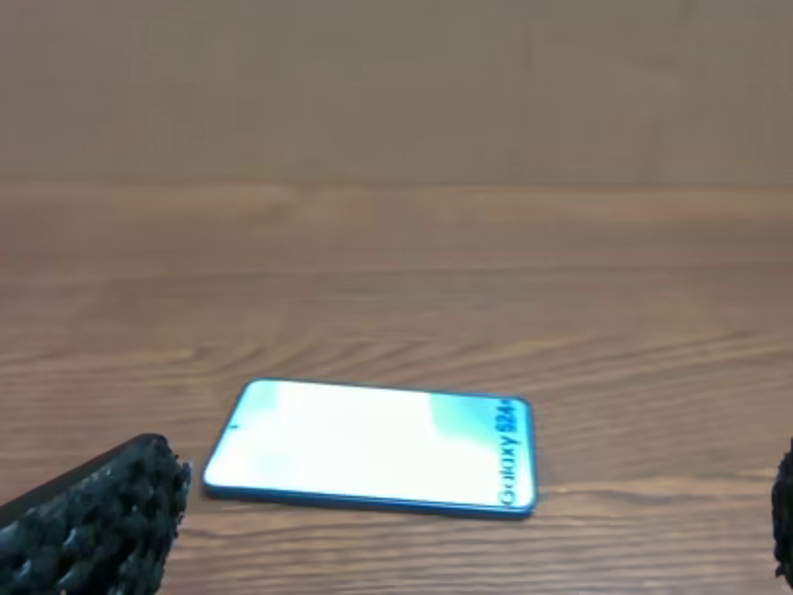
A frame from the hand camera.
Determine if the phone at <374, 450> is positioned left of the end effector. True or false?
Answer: true
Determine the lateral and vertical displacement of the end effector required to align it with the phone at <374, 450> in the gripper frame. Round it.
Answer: 6 centimetres left; 16 centimetres down
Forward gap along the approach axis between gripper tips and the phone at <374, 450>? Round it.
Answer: 17 centimetres
